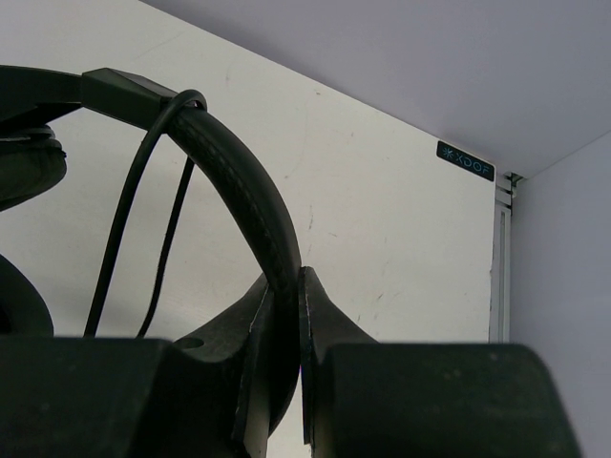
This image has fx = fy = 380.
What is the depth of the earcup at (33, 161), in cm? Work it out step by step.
Actual size ≈ 2.3 cm
Opposite edges: (33, 129), (33, 197)
Size in the image = 197 - 129 = 68 px
Depth = focal length · actual size / size in the image = 380 · 2.3 / 68 = 12.9 cm
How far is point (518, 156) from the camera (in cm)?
59.9
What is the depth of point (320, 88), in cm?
56.3
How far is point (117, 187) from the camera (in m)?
0.420
